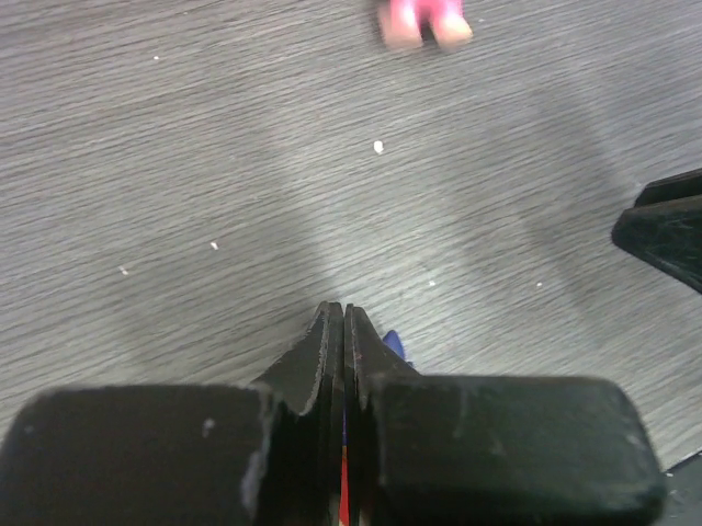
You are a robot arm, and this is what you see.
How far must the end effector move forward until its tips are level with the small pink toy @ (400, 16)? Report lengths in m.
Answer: Approx. 0.119 m
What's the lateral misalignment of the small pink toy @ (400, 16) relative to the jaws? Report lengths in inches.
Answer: Right: 1.0 in
